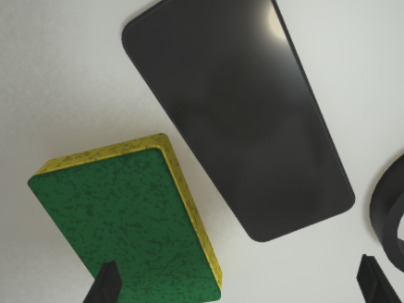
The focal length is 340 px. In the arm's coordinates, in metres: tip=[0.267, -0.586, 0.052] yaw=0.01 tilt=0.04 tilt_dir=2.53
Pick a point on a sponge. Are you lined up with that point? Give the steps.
Sponge: pixel (133, 221)
Going straight down, the gripper lands at: (240, 199)
Error right in the picture ≈ -0.059 m
Error up in the picture ≈ -0.003 m
Picture right, in the arm's axes = (cos(yaw), sin(yaw)) = (cos(0.01), sin(0.01)) = (1.000, 0.010)
Picture up, in the arm's axes = (-sin(yaw), cos(yaw)) = (-0.010, 1.000)
Move = error right × picture right + error up × picture up = -0.059 × (1.000, 0.010) + (-0.003) × (-0.010, 1.000) = (-0.059, -0.004) m
Goal = tip + move = (0.267, -0.586) + (-0.059, -0.004) = (0.208, -0.590) m
Distance to move = √((-0.059)² + (-0.004)²) = 0.059 m
Lined up (within 0.02 m)? 0.059 ≥ 0.02, so no
